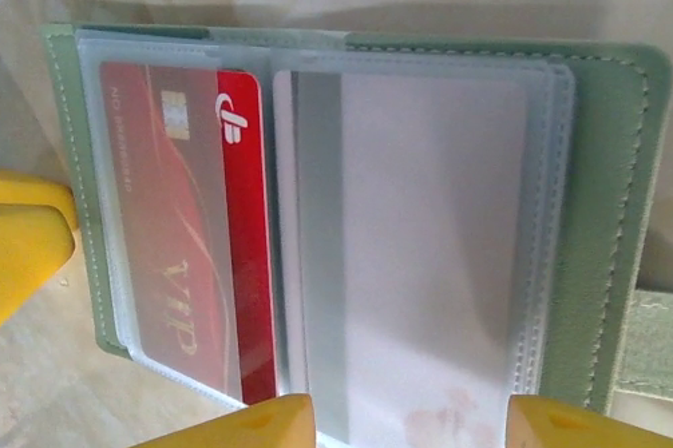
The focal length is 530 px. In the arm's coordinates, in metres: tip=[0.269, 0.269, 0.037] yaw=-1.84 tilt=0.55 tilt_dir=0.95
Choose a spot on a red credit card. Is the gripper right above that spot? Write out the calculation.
Red credit card: pixel (183, 123)
Spot straight below the gripper: (448, 380)
Error right in the picture ≈ -0.066 m
Error up in the picture ≈ 0.049 m
Picture right, in the arm's axes = (cos(yaw), sin(yaw)) = (cos(-1.84), sin(-1.84)) = (-0.266, -0.964)
Picture up, in the arm's axes = (-sin(yaw), cos(yaw)) = (0.964, -0.266)
Move = error right * picture right + error up * picture up = -0.066 * (-0.266, -0.964) + 0.049 * (0.964, -0.266) = (0.065, 0.051) m
Target = tip + move = (0.269, 0.269) + (0.065, 0.051) = (0.334, 0.320) m
Distance to move = sqrt(0.065^2 + 0.051^2) = 0.083 m
Lined up (within 0.02 m)? 0.083 >= 0.02, so no
